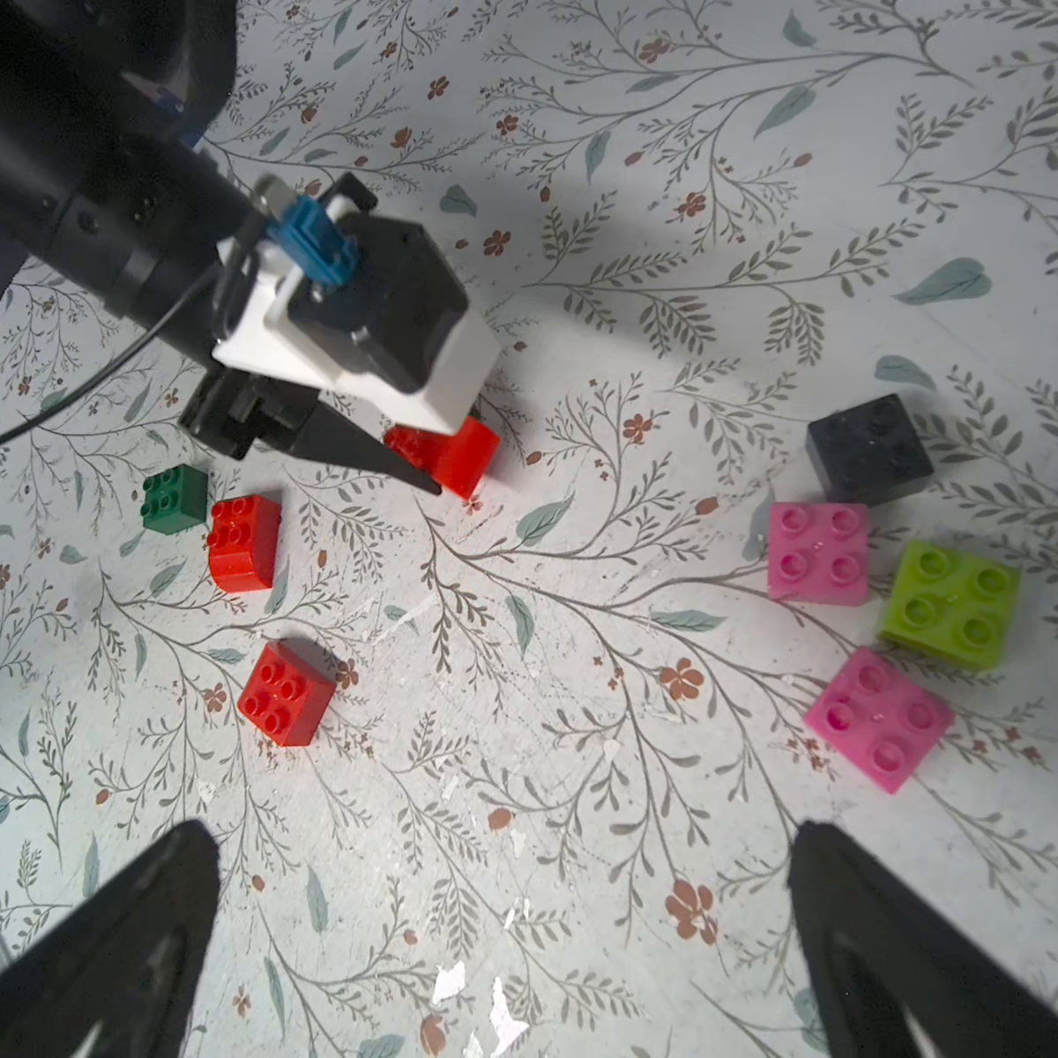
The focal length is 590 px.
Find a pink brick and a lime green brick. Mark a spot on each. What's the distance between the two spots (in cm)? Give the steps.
Pink brick: pixel (880, 718), depth ≈ 19.2 cm
Lime green brick: pixel (950, 607), depth ≈ 19.3 cm
Offset in the image plane ≈ 4.1 cm
Depth offset = 19.3 - 19.2 = 0.1 cm
Straight-line distance = sqrt(offset in the image plane^2 + depth offset^2) = sqrt(4.1^2 + 0.1^2) = 4.1 cm
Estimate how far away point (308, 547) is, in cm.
33.2
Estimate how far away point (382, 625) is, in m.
0.299
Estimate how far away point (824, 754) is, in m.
0.211
